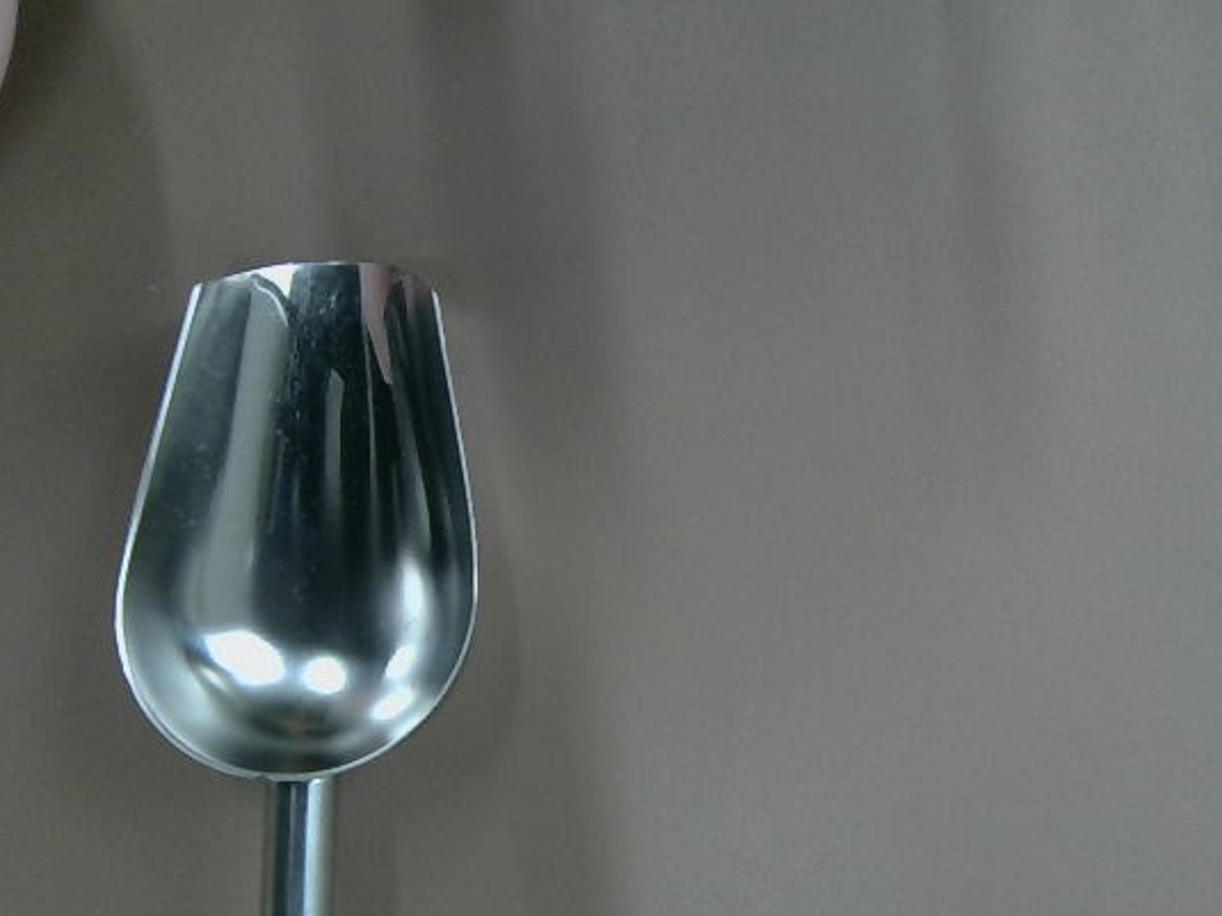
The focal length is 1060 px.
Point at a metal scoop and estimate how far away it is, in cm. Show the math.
Location: (298, 583)
Endpoints: (116, 638), (434, 703)
Size in the image = √((434 − 116)² + (703 − 638)²) = 325 px
Actual size ≈ 8.7 cm
Distance = focal length × actual size / size in the image = 1060 × 8.7 / 325 = 28.4 cm
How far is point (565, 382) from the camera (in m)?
0.318
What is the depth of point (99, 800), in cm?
32.9
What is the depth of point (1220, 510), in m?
0.318
